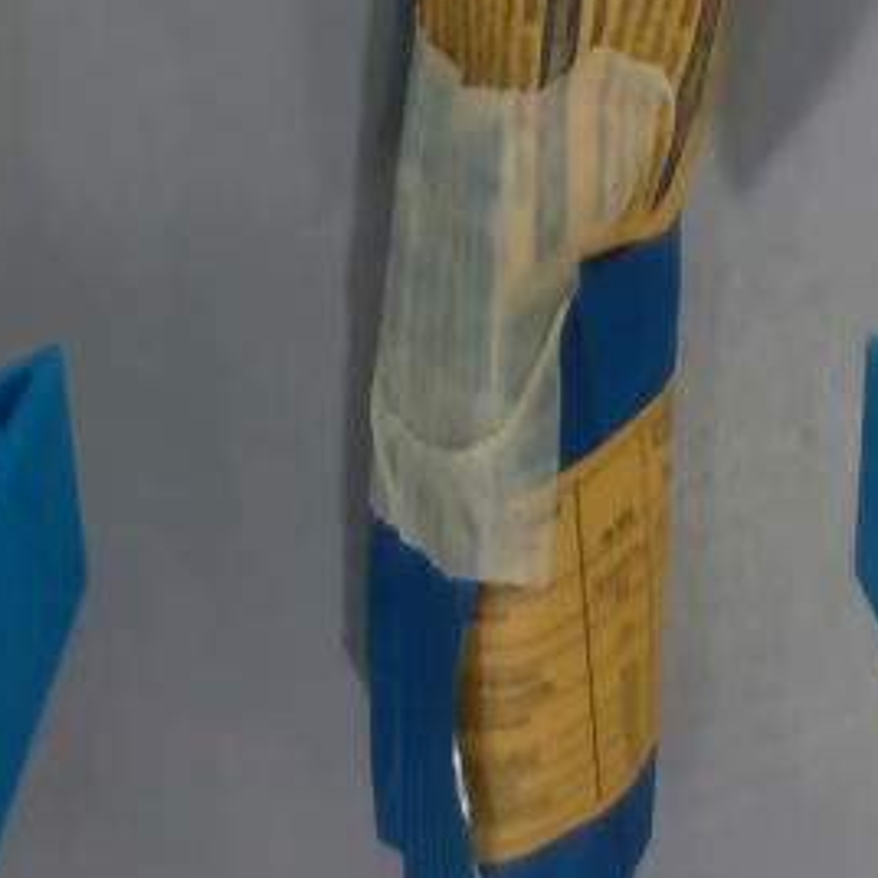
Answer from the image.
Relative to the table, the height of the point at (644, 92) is 3.1 cm.
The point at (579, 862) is 2.9 cm above the table.
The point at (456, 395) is 3.2 cm above the table.
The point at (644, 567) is 1.9 cm above the table.
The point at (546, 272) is 3.2 cm above the table.
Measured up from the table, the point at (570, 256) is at 3.0 cm.
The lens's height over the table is 22.2 cm.
